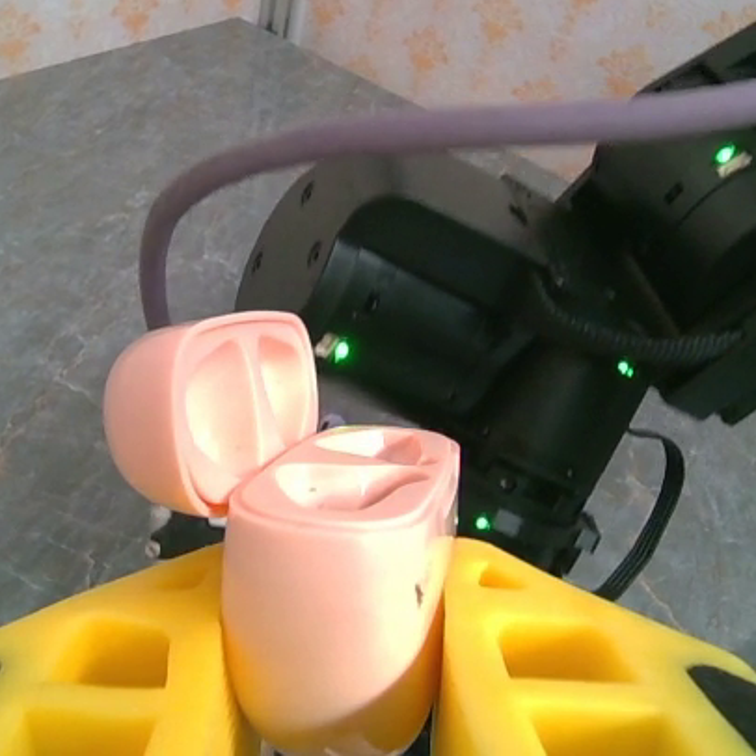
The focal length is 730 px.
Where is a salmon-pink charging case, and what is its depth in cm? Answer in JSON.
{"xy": [341, 514], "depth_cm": 6.7}
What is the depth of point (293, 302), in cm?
17.9
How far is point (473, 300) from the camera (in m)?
0.19
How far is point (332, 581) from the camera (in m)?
0.06
